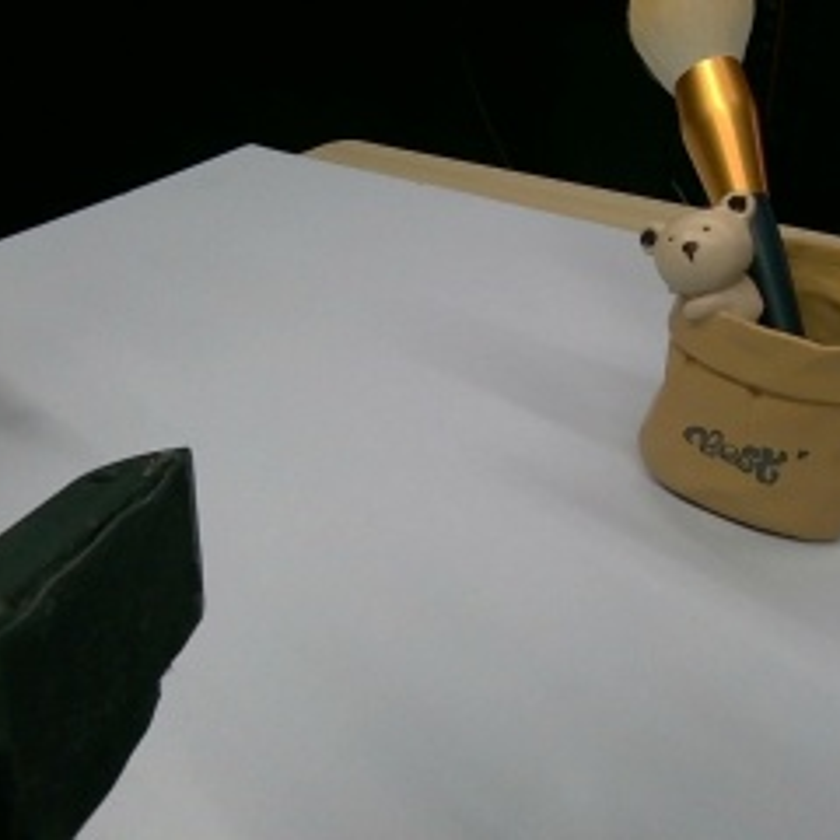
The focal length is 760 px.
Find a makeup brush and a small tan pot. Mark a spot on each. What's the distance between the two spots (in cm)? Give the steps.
Makeup brush: at (691, 61), depth: about 24.6 cm
Small tan pot: at (778, 418), depth: about 22.4 cm
Gap in the image plane: about 11.8 cm
Depth gap = 24.6 - 22.4 = 2.2 cm
Distance = sqrt(gap in the image plane^2 + depth gap^2) = sqrt(11.8^2 + 2.2^2) = 12.0 cm
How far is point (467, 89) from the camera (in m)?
1.390
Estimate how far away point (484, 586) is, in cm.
24.9
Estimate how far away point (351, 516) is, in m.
0.282
